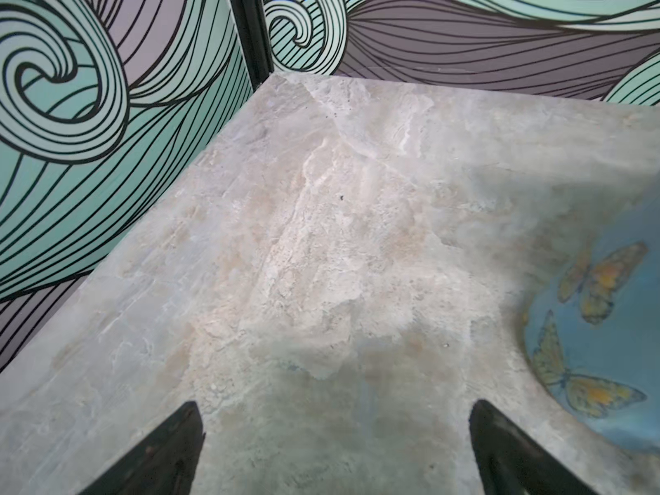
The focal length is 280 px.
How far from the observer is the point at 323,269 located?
0.201 metres

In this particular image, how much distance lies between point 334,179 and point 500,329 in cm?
17.3

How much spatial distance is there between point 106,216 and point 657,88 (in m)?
0.603

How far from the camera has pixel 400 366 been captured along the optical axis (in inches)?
6.23

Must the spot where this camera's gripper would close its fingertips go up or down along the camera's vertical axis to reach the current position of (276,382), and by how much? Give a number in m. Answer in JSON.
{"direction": "down", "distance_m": 0.020}

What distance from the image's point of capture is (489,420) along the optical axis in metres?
0.081

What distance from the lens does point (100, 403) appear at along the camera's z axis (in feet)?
0.518

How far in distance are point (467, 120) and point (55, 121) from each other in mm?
371

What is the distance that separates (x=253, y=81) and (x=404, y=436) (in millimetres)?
457

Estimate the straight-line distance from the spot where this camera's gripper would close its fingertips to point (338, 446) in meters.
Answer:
0.060

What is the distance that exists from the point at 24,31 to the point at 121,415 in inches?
9.70

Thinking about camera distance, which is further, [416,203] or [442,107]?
[442,107]

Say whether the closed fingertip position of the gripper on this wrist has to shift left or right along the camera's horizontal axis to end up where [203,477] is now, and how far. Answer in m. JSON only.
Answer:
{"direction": "left", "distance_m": 0.063}

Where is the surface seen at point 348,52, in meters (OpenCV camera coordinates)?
(0.026, -0.251, 0.387)

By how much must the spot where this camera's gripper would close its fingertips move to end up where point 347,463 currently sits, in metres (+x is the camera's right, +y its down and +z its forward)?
(0.007, 0.046, 0.039)

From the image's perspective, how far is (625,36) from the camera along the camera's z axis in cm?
29.4

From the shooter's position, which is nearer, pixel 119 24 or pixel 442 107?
pixel 119 24

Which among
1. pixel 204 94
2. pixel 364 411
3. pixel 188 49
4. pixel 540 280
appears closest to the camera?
pixel 364 411

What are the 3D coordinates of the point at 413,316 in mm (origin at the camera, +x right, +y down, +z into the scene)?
(53, 41, 175)

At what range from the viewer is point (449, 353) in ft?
0.525

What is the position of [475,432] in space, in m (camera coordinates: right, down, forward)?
(0.048, 0.056, 0.088)

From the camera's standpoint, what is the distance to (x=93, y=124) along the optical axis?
0.800ft

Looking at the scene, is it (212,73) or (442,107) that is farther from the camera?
(212,73)

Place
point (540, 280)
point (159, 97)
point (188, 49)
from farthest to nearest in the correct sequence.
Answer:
point (188, 49) > point (159, 97) > point (540, 280)

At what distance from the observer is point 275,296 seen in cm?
19.1

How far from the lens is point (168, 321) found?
185 mm

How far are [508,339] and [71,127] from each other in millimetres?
352
